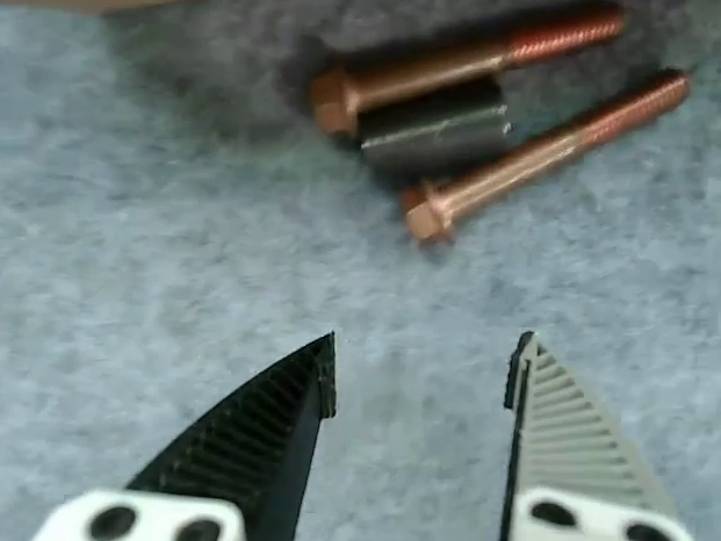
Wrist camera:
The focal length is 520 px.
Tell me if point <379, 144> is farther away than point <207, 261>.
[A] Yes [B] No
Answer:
B
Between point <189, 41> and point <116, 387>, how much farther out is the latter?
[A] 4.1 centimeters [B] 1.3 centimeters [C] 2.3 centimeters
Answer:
A
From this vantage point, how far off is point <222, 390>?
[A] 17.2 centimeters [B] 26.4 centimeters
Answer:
A
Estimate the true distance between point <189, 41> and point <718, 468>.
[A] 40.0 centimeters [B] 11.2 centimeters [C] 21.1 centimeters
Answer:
C
